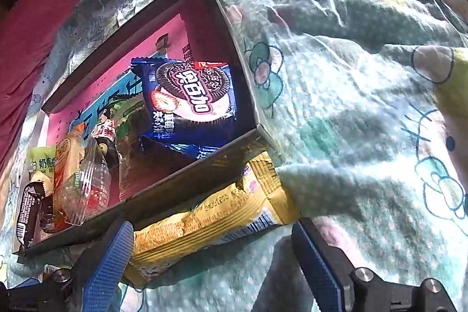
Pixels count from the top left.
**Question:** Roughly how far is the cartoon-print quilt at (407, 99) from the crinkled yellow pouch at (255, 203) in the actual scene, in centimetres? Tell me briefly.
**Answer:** About 10.1 cm, straight-line.

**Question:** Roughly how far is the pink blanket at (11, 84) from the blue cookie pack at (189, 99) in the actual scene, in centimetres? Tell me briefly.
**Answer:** About 73.3 cm, straight-line.

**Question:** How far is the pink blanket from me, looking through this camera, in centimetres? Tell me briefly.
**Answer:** 56.5 cm, roughly.

